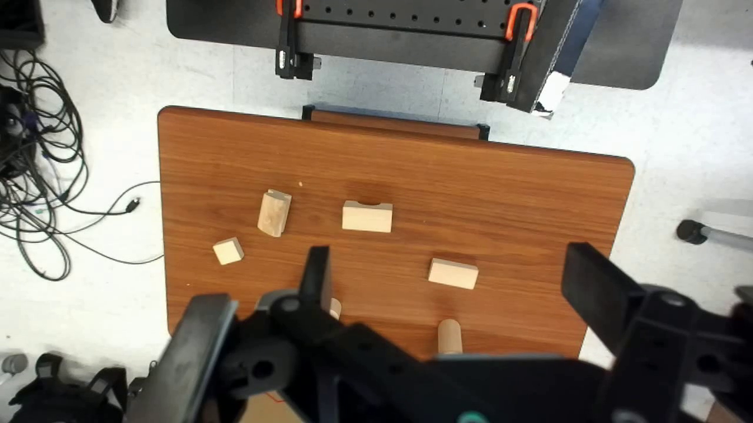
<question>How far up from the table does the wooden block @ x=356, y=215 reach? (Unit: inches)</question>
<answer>0.9</answer>
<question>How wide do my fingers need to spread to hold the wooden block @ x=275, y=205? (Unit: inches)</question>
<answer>1.4</answer>
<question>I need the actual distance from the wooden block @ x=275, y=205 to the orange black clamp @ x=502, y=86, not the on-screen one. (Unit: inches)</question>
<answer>12.1</answer>
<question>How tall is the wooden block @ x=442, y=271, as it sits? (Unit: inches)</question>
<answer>0.6</answer>
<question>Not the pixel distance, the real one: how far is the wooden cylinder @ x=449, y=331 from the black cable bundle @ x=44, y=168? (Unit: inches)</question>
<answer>57.4</answer>
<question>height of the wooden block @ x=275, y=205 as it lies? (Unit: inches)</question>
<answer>1.1</answer>
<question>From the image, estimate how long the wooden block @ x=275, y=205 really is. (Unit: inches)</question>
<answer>2.2</answer>
